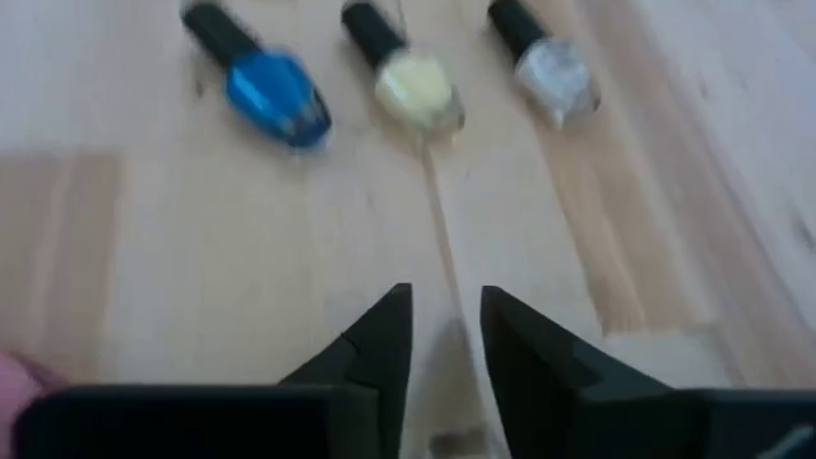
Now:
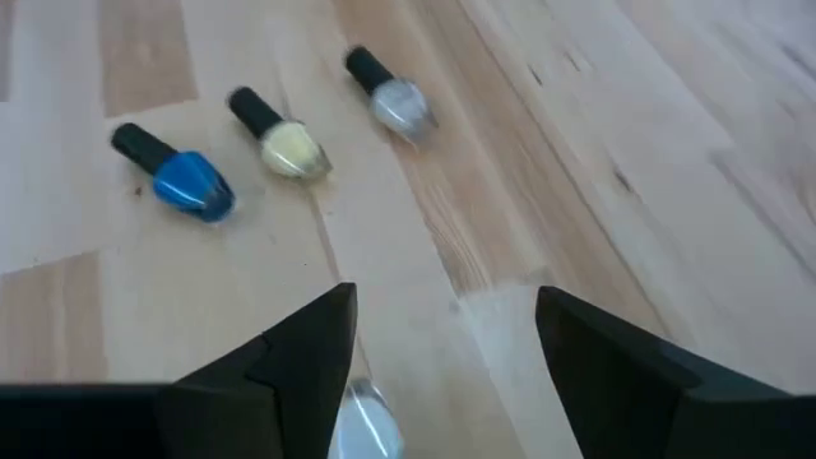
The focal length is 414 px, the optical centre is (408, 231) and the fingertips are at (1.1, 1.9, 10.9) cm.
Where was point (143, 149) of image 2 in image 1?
[223, 36]
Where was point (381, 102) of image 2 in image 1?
[533, 63]
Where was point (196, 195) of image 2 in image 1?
[283, 111]
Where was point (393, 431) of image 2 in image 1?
out of view
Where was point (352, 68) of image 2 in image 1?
[496, 16]
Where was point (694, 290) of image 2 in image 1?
out of view
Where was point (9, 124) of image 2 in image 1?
out of view
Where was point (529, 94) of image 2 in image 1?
[693, 104]
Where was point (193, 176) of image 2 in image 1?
[282, 84]
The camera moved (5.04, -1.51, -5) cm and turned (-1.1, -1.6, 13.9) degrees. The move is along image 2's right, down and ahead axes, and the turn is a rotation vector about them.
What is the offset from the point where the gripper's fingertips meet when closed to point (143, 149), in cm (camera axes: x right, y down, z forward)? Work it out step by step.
In image 1: (223, 36)
Lens distortion: small
Without the rotation = (223, 36) rotated by (1.1, 1.6, -13.9) degrees = (193, 78)
Shift in y = 78 - 149 = -71 px
Pixels from centre = 78 - 231 = -153 px
Depth = (focal length * move down - pixels from centre * move ahead) / shift = (414 * (-1.51) - (-153) * (-5)) / (-71) = (-625.14 - 765) / (-71) = -1390.14 / (-71) = 19.6 cm
Right of the camera ~ -12.7 cm
Down from the camera ~ -3.9 cm
From the fingertips = (right, down, depth) - fingertips = (-12.7, -3.9, 19.6) - (1.1, 1.9, 10.9) = (-13.8, -5.8, 8.7) cm
Between the fingers? no
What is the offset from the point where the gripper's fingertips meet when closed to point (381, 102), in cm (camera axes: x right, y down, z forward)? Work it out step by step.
In image 1: (533, 63)
Lens distortion: small
Without the rotation = (533, 63) rotated by (1.1, 1.6, -13.9) degrees = (501, 25)
Shift in x = 501 - 381 = 120 px
Pixels from centre = 501 - 408 = 93 px
Depth = (focal length * move right - pixels from centre * move ahead) / shift = (414 * 5.04 - 93 * (-5)) / 120 = (2086.56 - (-465)) / 120 = 2551.56 / 120 = 21.3 cm
Right of the camera = (x - centre x) * depth / focal length = (381 - 408) * 21.3 / 414 = -1.4 cm
Down from the camera = (y - centre y) * depth / focal length = (102 - 231) * 21.3 / 414 = -6.6 cm
From the fingertips = (right, down, depth) - fingertips = (-1.4, -6.6, 21.3) - (1.1, 1.9, 10.9) = (-2.5, -8.5, 10.4) cm
Between the fingers? no
